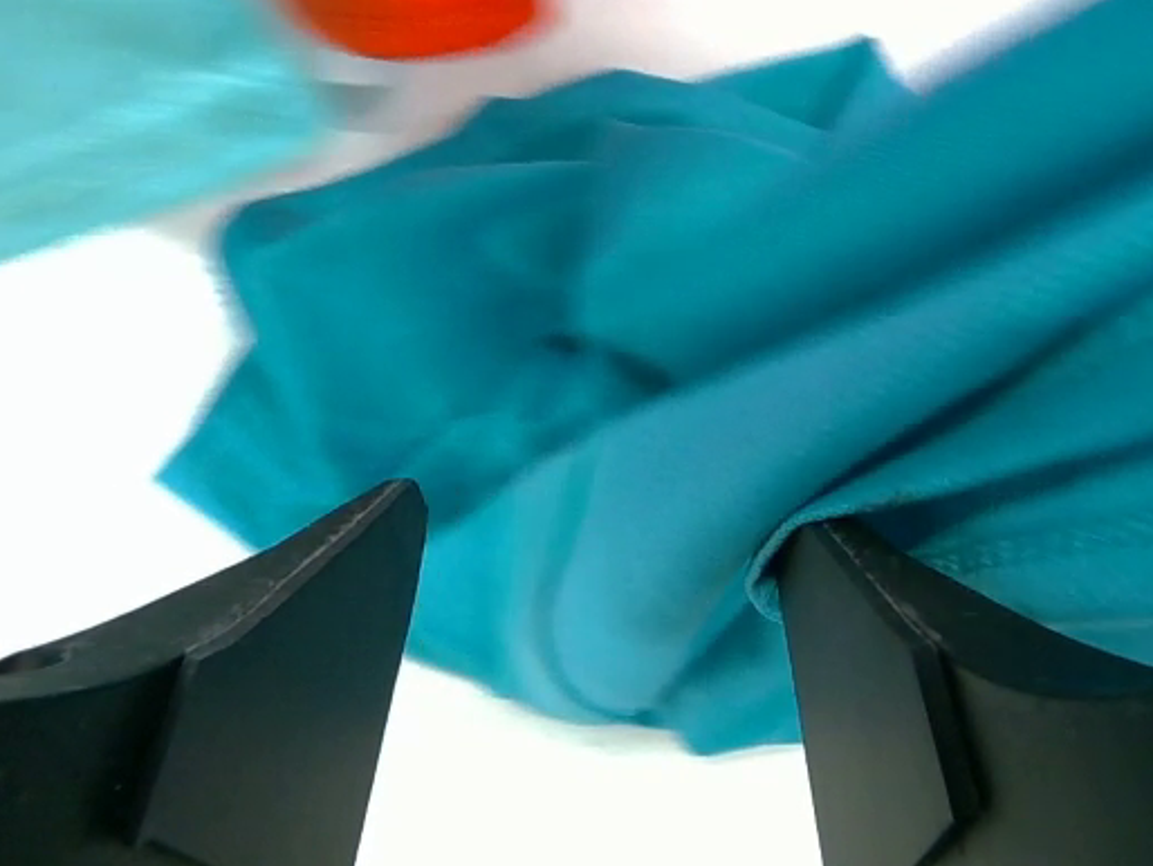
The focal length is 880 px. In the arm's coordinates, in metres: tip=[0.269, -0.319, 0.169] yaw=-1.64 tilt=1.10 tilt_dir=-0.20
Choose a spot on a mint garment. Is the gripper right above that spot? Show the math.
Mint garment: pixel (108, 79)
Where the gripper would land: (500, 541)
Gap right in the picture ≈ -0.073 m
Gap up in the picture ≈ 0.051 m
Picture right, in the arm's axes = (cos(yaw), sin(yaw)) = (cos(-1.64), sin(-1.64)) = (-0.069, -0.998)
Picture up, in the arm's axes = (-sin(yaw), cos(yaw)) = (0.998, -0.069)
Move = gap right · picture right + gap up · picture up = -0.073 · (-0.069, -0.998) + 0.051 · (0.998, -0.069) = (0.056, 0.069) m
Goal = tip + move = (0.269, -0.319) + (0.056, 0.069) = (0.325, -0.250) m
Length of the move = √(0.056² + 0.069²) = 0.089 m
Lined up (within 0.02 m)? 0.089 ≥ 0.02, so no
